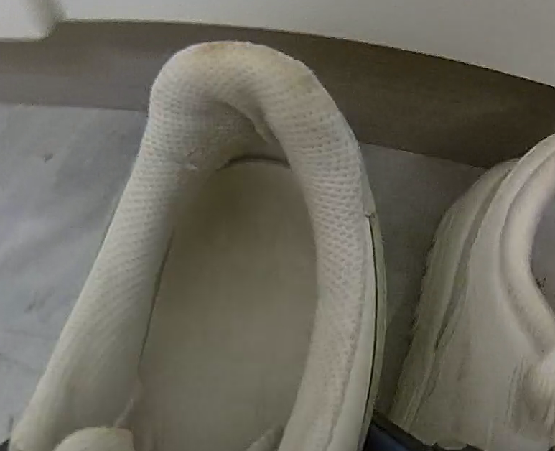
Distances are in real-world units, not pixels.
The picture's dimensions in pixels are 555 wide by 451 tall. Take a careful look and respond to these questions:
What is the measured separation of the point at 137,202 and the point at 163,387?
5.2cm

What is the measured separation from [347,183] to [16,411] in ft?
0.522

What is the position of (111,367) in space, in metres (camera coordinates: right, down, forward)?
(-0.037, 0.031, 0.112)

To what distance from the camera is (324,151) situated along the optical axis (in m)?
0.112

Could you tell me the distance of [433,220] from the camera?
22.3cm

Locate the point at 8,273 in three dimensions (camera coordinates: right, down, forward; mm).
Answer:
(-114, 18, 208)

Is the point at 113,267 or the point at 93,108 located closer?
the point at 113,267

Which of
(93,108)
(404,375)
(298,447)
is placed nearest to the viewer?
(298,447)

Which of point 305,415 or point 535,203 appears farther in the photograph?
point 535,203

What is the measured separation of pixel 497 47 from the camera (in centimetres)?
13.4

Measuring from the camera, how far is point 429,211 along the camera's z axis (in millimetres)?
225

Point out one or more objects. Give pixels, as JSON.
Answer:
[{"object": "white sneaker", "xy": [233, 293]}]

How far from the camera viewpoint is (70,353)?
107 mm

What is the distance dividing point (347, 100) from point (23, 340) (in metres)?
0.163

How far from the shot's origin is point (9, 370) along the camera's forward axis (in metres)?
0.191

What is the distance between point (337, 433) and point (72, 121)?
200 millimetres

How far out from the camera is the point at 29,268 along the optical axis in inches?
8.23

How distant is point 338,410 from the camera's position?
0.098m
